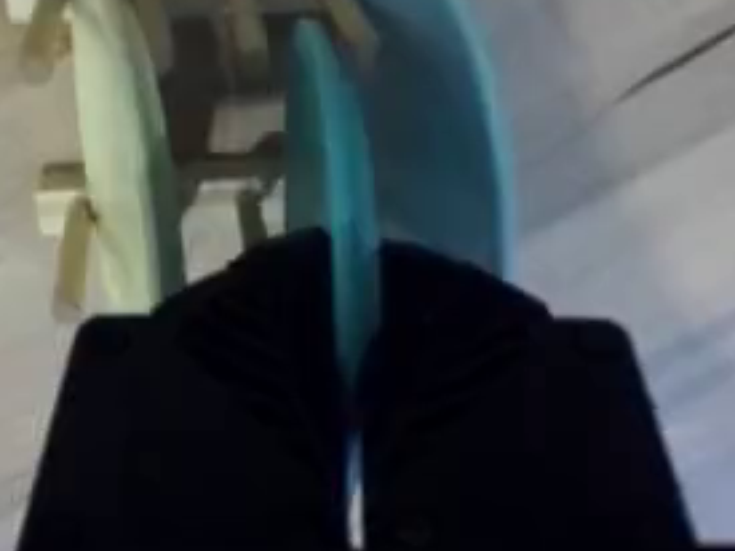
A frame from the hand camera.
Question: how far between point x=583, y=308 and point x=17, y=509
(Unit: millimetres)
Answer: Roughly 223 mm

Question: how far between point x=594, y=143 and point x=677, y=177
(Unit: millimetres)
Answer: Roughly 36 mm

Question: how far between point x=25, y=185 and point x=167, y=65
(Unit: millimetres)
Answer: Roughly 60 mm

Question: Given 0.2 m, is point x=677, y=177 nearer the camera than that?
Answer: No

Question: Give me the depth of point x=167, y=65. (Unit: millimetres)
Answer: Roughly 288 mm

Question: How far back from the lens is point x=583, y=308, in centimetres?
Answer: Roughly 37.0 cm

